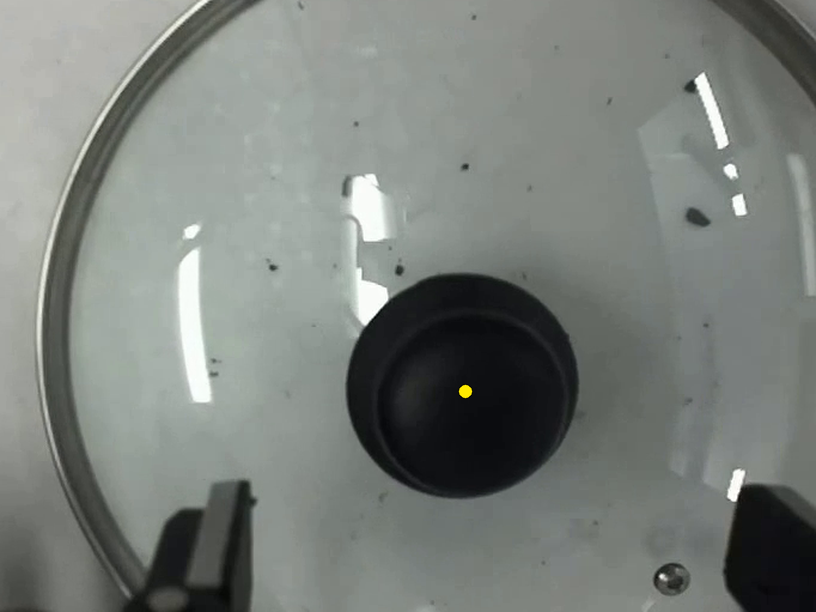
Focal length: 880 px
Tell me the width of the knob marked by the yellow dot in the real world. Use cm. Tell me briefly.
About 5.8cm across.
